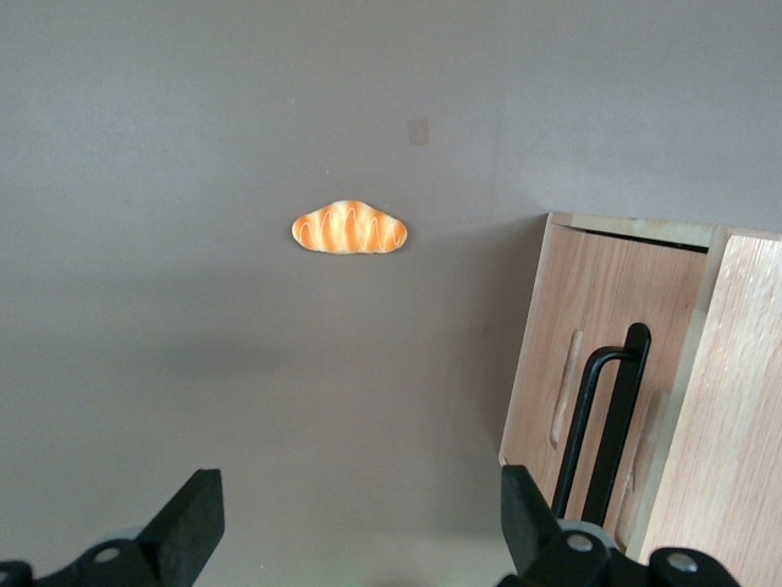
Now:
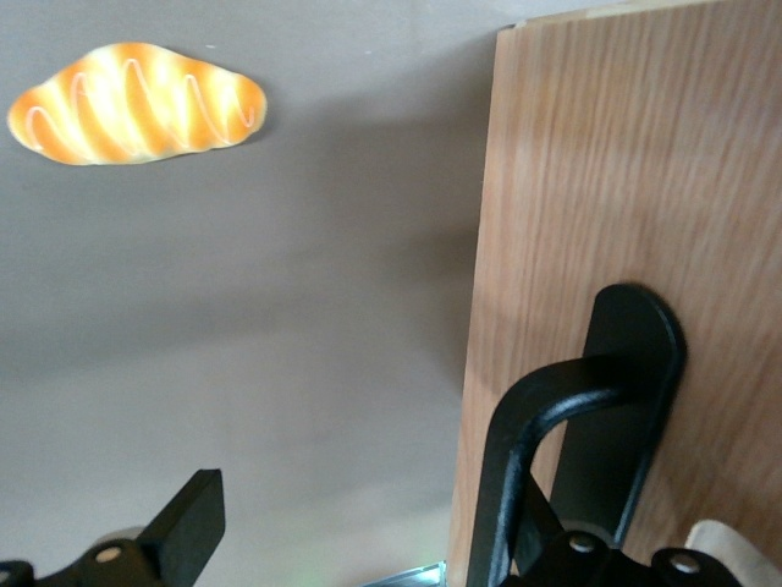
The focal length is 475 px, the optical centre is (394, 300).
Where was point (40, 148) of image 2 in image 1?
[301, 241]
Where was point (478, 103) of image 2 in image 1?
[523, 251]
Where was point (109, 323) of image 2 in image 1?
[294, 335]
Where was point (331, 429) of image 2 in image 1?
[400, 441]
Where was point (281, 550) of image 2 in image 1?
[344, 532]
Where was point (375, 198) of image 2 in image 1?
[455, 294]
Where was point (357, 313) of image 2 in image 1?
[432, 363]
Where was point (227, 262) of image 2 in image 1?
[365, 314]
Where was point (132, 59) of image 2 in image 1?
[352, 208]
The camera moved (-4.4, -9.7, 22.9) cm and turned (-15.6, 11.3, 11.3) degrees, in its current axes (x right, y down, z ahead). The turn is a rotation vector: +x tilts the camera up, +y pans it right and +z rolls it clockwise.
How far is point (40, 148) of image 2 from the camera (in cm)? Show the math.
Match in image 1: (301, 241)
Lens distortion: small
Corrected for the turn = (301, 241) rotated by (15.6, -11.3, -11.3) degrees = (162, 126)
Disparity in x = 162 - 40 = 122 px
Pixels from centre = 162 - 394 = -232 px
Depth = (focal length * move right - pixels from centre * move ahead) / disparity = (475 * (-4.4) - (-232) * 22.9) / 122 = (-2090 - (-5312.8)) / 122 = 3222.8 / 122 = 26.4 cm
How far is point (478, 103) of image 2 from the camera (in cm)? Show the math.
Match in image 1: (523, 251)
Lens distortion: small
Corrected for the turn = (523, 251) rotated by (15.6, -11.3, -11.3) degrees = (407, 101)
Disparity in x = 407 - 478 = -71 px
Pixels from centre = 407 - 394 = 13 px
Depth = (focal length * move right - pixels from centre * move ahead) / disparity = (475 * (-4.4) - 13 * 22.9) / (-71) = (-2090 - 297.7) / (-71) = -2387.7 / (-71) = 33.6 cm
